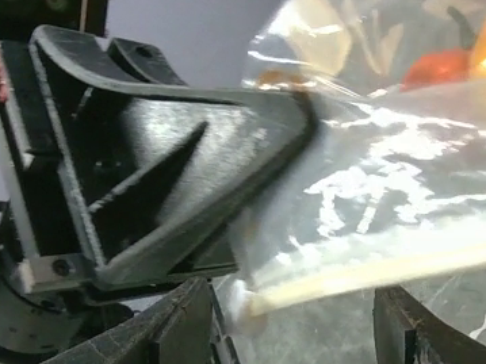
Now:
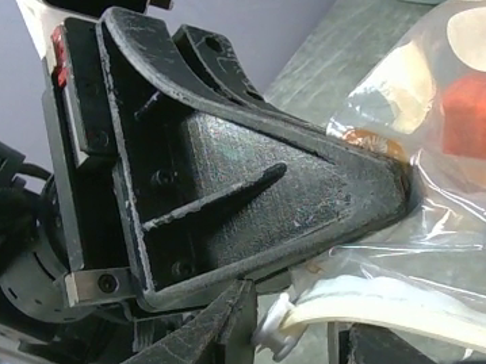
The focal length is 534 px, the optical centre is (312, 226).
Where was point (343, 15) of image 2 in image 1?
hidden
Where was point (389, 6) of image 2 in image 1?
hidden
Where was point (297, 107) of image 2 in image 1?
hidden
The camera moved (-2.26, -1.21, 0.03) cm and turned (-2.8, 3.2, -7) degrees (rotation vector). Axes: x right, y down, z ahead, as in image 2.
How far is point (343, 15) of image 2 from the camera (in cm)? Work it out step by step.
Match in image 1: hidden, so can't triangulate
Depth ≈ 63.3 cm
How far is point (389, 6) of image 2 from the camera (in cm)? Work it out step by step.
Match in image 1: hidden, so can't triangulate
Depth ≈ 55.3 cm
